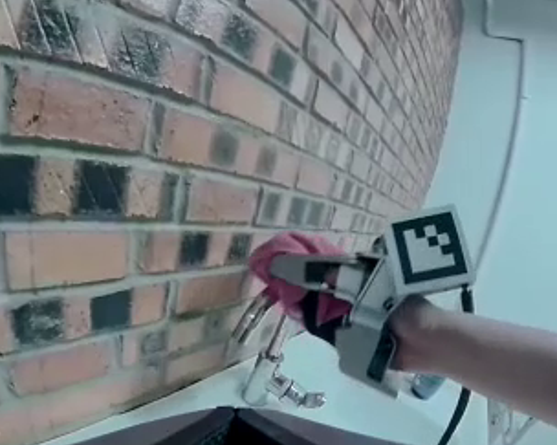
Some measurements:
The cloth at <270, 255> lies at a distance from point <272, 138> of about 16.0 cm.
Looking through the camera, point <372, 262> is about 23.2 cm away.
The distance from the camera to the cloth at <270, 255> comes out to 28.2 cm.
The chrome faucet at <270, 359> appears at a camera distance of 39.9 cm.
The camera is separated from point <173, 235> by 27.3 cm.
